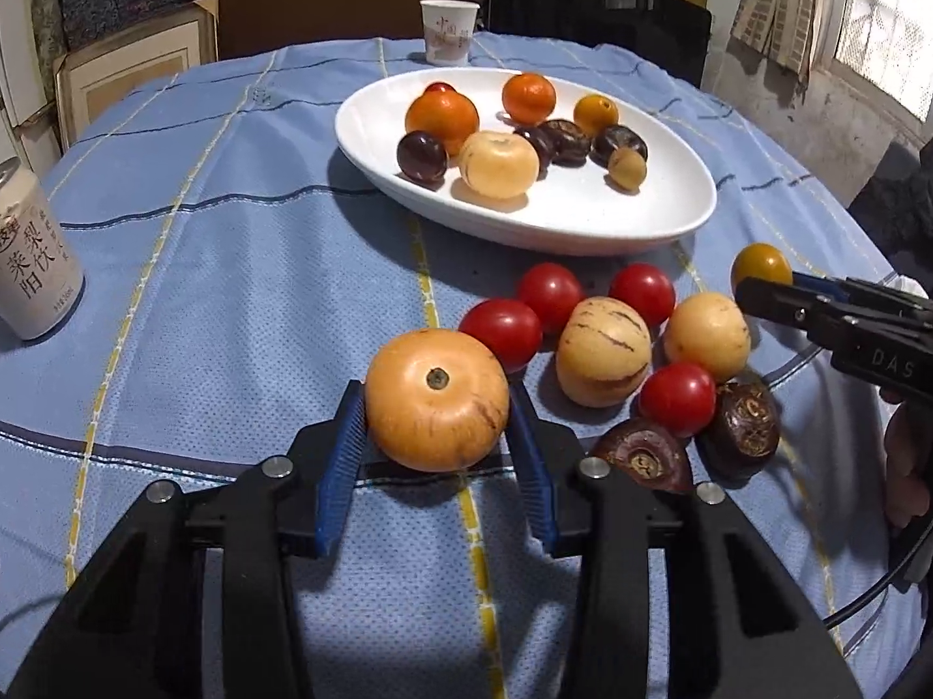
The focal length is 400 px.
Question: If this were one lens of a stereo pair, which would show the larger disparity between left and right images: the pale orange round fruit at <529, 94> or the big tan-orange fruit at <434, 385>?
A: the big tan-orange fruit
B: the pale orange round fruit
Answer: A

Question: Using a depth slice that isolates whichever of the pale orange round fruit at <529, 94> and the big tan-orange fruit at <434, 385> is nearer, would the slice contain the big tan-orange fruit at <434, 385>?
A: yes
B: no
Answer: A

